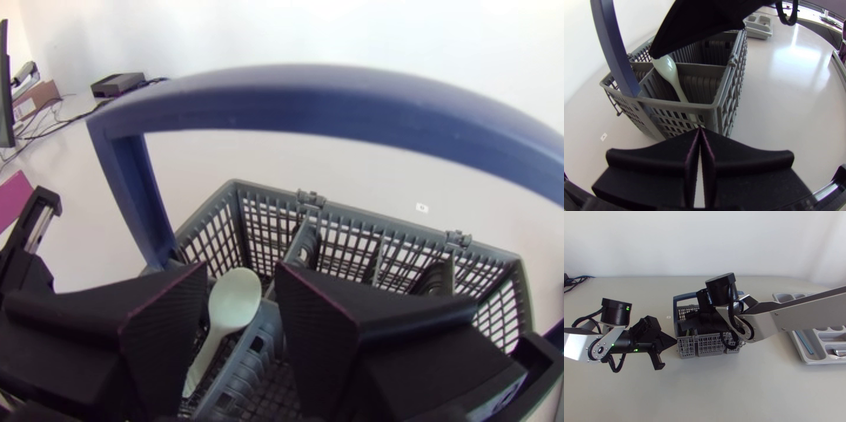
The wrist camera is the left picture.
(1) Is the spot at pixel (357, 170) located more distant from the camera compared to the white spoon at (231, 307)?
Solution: Yep
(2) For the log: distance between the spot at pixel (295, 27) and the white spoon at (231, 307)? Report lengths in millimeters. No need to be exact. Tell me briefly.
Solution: Just about 587 millimetres.
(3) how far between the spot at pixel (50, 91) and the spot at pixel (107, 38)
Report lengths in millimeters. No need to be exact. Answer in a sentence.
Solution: It comes to 1109 millimetres.
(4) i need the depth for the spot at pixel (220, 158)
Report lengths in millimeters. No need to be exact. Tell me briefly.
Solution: About 413 millimetres.
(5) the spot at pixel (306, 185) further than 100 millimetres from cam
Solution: Yep
